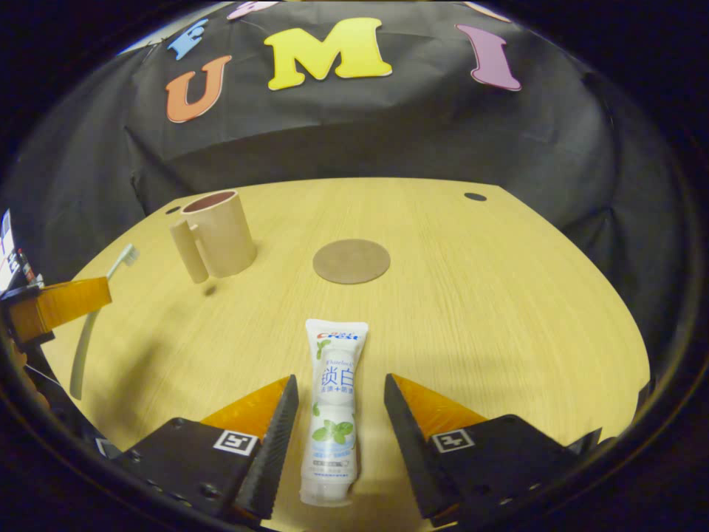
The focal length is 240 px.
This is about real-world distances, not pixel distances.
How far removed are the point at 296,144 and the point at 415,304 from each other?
62.0 cm

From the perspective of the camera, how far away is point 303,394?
15.0cm

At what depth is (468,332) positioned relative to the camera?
19.0 cm

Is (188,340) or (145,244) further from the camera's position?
(145,244)

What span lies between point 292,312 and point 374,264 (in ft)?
0.376

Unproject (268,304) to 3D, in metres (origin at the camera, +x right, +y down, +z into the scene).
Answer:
(-0.090, 0.045, 0.234)

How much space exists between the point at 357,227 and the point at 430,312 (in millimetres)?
203

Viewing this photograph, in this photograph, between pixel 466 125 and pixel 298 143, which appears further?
pixel 298 143

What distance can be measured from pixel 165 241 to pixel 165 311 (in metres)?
0.278

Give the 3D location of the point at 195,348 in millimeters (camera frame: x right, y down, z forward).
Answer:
(-159, 93, 182)

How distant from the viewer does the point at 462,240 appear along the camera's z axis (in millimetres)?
323

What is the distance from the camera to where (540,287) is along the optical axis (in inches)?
8.99

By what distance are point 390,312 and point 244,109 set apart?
2.570 feet

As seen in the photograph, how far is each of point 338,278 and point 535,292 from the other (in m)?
0.245

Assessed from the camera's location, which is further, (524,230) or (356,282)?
(524,230)

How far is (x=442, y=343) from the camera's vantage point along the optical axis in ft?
0.601

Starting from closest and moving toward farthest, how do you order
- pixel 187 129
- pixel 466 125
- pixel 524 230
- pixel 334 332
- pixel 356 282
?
1. pixel 334 332
2. pixel 356 282
3. pixel 524 230
4. pixel 466 125
5. pixel 187 129

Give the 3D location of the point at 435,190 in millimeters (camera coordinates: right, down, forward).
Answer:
(197, -208, 520)

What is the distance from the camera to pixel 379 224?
1.219ft

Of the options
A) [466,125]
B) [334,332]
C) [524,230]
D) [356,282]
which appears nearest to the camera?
[334,332]

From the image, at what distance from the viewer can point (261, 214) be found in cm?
43.7

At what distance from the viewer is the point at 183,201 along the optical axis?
2.068 feet

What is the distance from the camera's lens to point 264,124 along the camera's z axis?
1.818ft
